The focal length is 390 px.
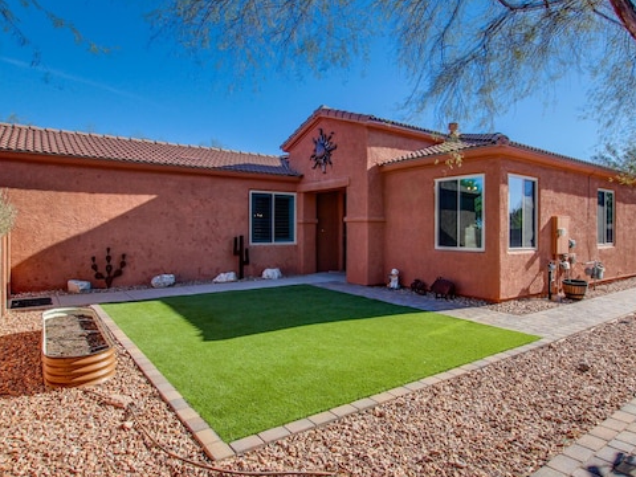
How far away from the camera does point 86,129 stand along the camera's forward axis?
31.1 m

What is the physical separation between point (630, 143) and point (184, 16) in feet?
26.2

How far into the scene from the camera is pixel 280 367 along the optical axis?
5146mm

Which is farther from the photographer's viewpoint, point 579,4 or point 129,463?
point 579,4

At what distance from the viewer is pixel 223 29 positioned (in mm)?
5220

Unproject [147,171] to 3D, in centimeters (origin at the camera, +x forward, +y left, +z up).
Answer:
(1222, 518, 203)

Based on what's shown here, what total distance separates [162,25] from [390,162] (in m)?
8.03

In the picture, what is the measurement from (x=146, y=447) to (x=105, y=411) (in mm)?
1004

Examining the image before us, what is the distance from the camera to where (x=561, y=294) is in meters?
10.6

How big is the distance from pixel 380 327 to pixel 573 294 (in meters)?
6.08

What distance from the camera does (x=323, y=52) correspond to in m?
5.69

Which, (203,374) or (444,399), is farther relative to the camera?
(203,374)

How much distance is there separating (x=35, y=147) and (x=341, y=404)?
11100mm

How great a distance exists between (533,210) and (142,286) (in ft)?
36.9

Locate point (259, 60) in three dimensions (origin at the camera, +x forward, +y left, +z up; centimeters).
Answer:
(550, 80, 244)

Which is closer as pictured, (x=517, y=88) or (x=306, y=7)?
(x=306, y=7)

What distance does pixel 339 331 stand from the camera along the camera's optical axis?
6.93 metres

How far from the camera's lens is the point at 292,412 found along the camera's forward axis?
12.8 feet

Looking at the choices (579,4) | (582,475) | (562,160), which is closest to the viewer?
(582,475)

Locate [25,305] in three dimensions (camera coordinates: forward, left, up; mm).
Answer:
(9219, 6707, -1549)

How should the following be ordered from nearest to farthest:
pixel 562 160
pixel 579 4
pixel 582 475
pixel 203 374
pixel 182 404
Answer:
1. pixel 582 475
2. pixel 182 404
3. pixel 203 374
4. pixel 579 4
5. pixel 562 160

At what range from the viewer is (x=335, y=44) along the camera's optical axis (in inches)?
224

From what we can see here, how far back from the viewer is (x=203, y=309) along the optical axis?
29.0 ft
